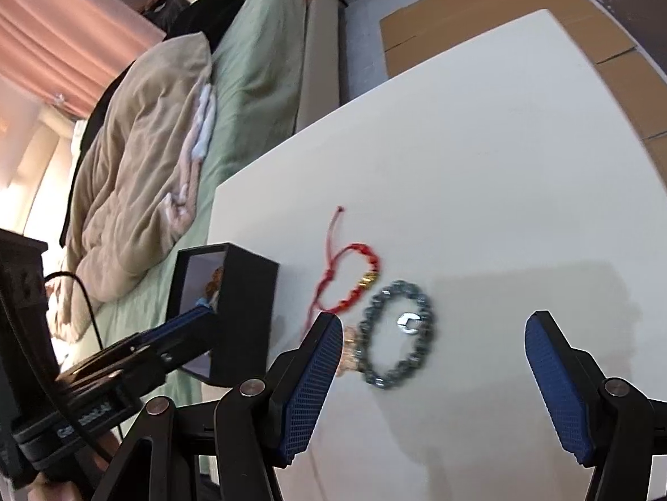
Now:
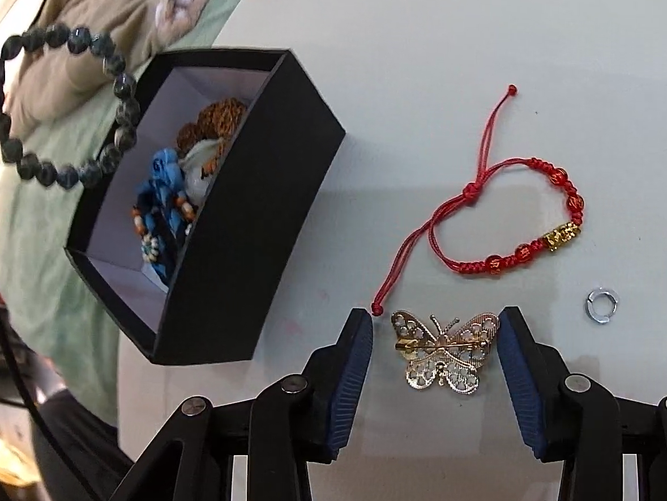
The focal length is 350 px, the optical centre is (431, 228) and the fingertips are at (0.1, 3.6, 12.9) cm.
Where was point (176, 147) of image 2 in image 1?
[206, 295]
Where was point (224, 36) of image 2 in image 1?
[213, 222]
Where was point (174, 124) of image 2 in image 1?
[202, 283]
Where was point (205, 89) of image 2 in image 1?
[210, 262]
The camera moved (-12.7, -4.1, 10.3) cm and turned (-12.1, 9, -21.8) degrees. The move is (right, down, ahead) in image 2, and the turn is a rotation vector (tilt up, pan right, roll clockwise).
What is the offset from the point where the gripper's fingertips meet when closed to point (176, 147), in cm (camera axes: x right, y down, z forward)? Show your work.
Same point in image 1: (206, 295)
Lens distortion: too large to triangulate
Depth ~ 16.0 cm
Right of the camera ~ -14.9 cm
Down from the camera ~ -4.8 cm
From the fingertips = (right, down, depth) - fingertips = (-14.9, -4.8, 16.0) - (0.1, 3.6, 12.9) = (-15.0, -8.4, 3.1) cm
Between the fingers? no
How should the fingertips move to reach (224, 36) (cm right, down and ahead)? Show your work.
Same point in image 1: (213, 222)
Lens distortion: significant, but it mostly cancels in the depth
Corrected for the turn = (213, 222) rotated by (12.1, -9, 21.8) degrees = (150, 34)
Disparity in x = 150 - 224 = -74 px
Pixels from centre = 150 - 431 = -281 px
Depth = (focal length * move right - pixels from centre * move ahead) / disparity = (350 * (-12.7) - (-281) * 10.3) / (-74) = (-4445 - (-2894.3)) / (-74) = -1550.7 / (-74) = 21.0 cm
Right of the camera ~ -16.4 cm
Down from the camera ~ -15.3 cm
From the fingertips = (right, down, depth) - fingertips = (-16.4, -15.3, 21.0) - (0.1, 3.6, 12.9) = (-16.5, -18.9, 8.1) cm
Between the fingers? no
